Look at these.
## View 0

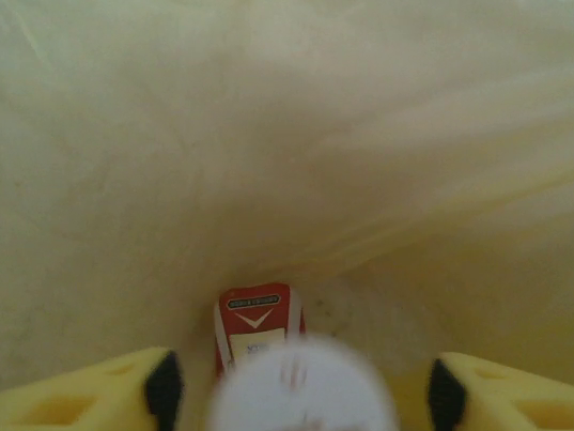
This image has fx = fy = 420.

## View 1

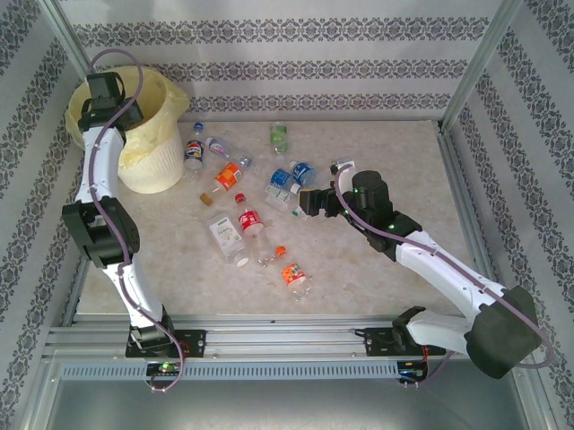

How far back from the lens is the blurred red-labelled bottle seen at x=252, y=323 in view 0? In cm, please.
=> 29.9
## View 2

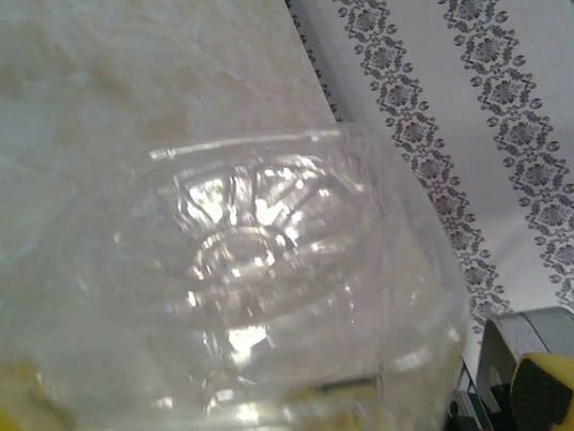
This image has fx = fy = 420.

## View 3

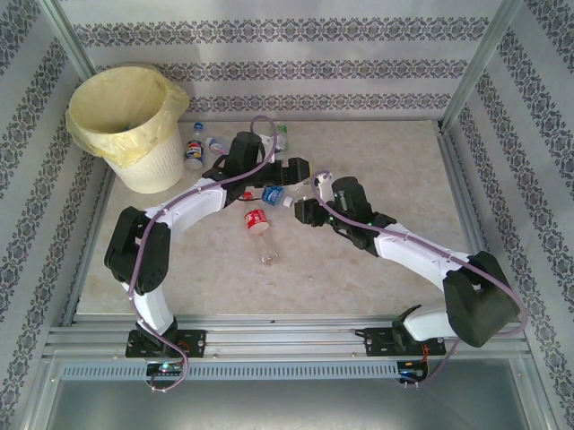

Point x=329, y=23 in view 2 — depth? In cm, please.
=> 64.1
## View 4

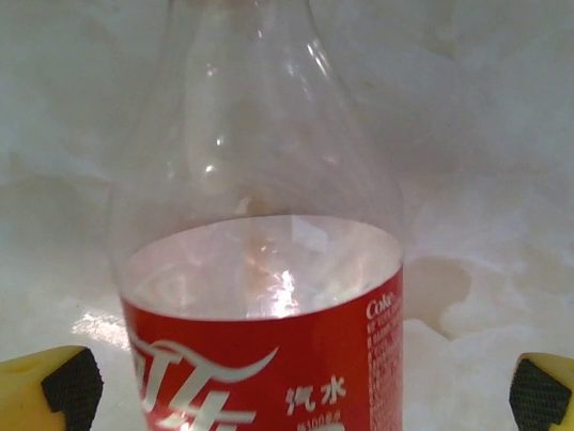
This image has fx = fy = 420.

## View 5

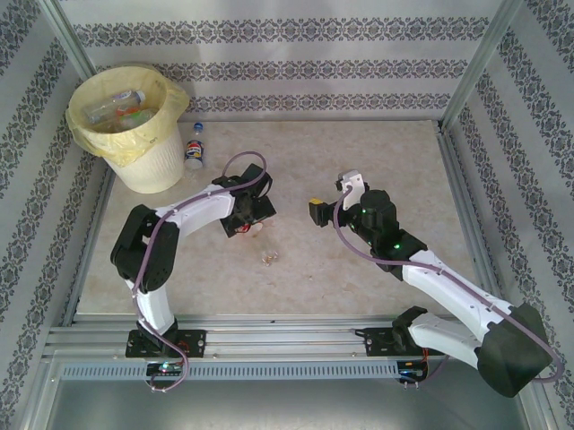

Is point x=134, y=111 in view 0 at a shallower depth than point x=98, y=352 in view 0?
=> yep
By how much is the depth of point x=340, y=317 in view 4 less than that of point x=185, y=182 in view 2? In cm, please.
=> 28.9
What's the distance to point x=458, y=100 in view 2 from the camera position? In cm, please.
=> 57.5
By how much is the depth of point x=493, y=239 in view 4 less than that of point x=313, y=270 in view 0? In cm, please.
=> 17.8
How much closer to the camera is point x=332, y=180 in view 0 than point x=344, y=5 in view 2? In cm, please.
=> 39.3
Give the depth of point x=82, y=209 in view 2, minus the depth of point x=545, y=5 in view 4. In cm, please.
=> 15.9
